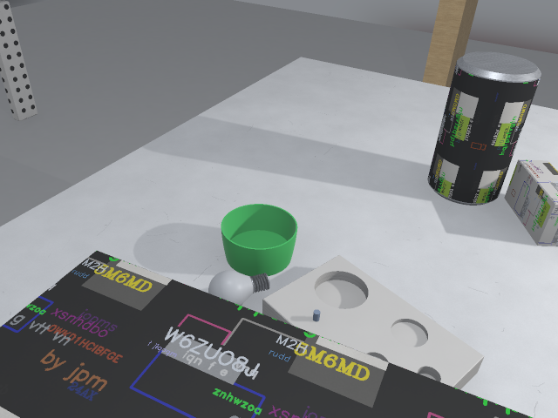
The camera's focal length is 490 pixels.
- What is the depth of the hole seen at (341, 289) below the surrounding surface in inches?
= 0.3
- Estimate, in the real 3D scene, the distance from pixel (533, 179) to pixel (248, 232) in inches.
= 9.5
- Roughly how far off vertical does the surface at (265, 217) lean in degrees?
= 5
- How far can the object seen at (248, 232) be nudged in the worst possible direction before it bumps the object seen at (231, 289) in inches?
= 0.4
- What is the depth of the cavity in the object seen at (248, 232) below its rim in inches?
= 0.9
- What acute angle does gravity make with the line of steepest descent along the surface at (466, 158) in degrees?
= 0
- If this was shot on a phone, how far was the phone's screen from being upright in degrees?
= 35
